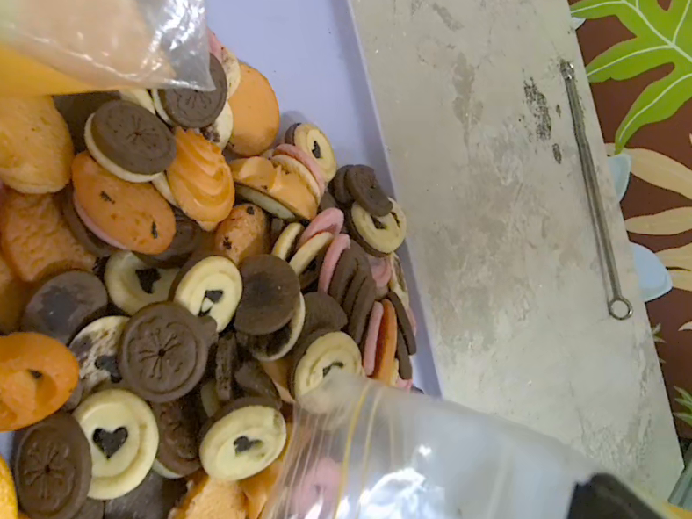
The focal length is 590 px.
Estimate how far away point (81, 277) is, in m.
0.197
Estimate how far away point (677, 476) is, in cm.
60.7
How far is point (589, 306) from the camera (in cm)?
53.6
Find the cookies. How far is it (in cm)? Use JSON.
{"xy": [167, 349], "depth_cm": 19.7}
